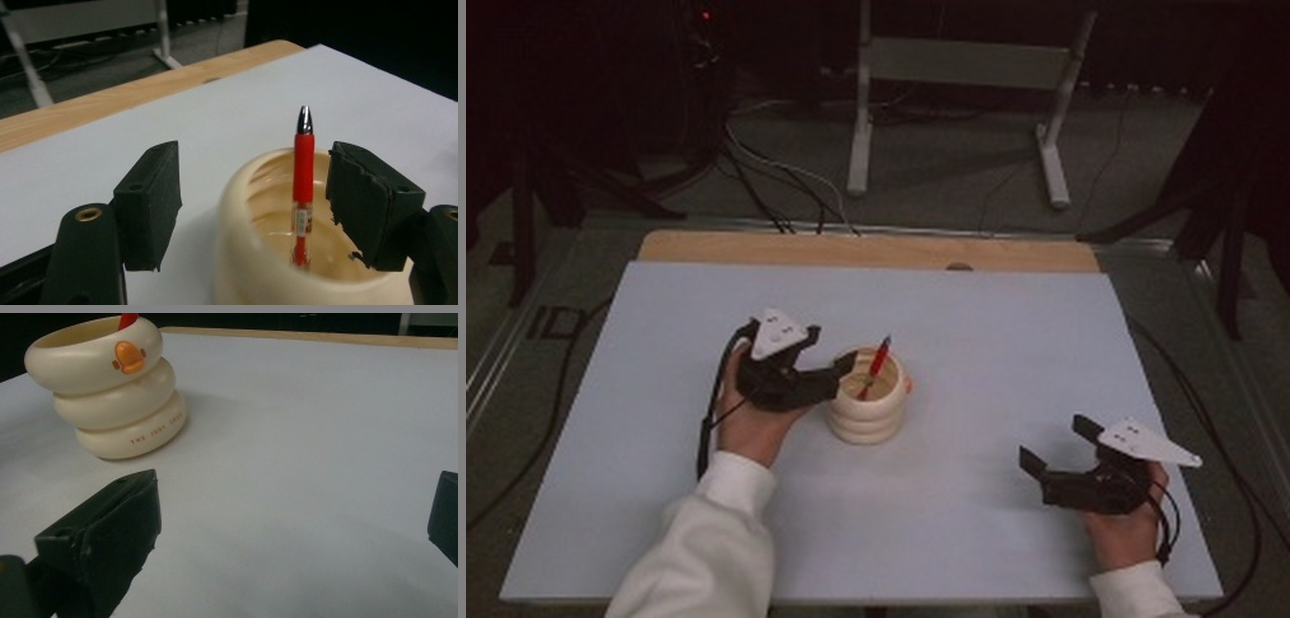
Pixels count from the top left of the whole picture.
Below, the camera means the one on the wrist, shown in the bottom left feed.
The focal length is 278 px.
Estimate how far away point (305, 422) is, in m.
0.25
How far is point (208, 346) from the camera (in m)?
0.46
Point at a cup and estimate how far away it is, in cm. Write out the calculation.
Pixel: (123, 394)
Opposite edges: (55, 408), (170, 367)
Size in the image = √((170 − 55)² + (408 − 367)²) = 122 px
Actual size ≈ 9.6 cm
Distance = focal length × actual size / size in the image = 278 × 9.6 / 122 = 21.9 cm
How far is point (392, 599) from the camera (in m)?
0.13
